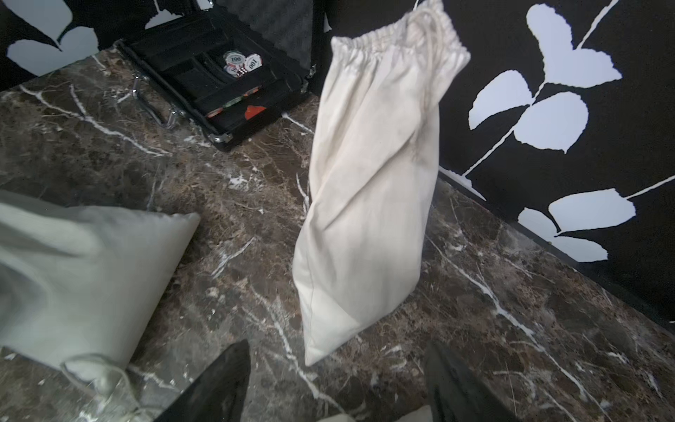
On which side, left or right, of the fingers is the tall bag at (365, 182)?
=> right
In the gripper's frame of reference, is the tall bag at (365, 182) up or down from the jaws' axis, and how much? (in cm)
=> up 3.1 centimeters
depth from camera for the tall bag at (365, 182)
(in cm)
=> about 17.5 centimeters
